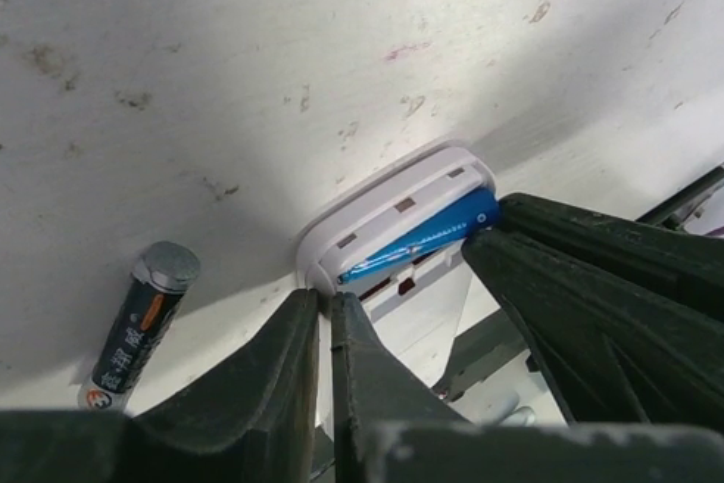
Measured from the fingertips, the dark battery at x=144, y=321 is 5 centimetres away.
